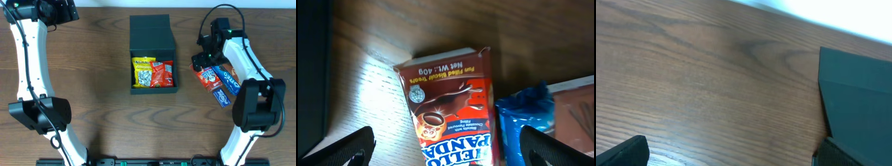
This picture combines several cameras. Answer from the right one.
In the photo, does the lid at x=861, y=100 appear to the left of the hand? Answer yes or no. no
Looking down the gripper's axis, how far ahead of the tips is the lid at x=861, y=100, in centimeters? 26.3 centimeters
